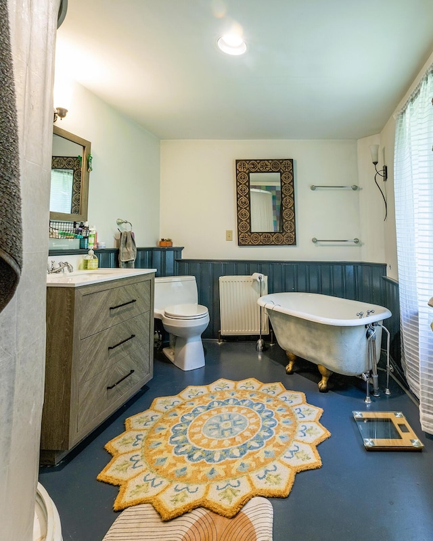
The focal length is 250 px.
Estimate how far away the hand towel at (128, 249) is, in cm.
241.8
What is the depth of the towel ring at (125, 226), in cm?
250.1
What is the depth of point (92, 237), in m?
2.06
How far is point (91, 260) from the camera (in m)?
2.03
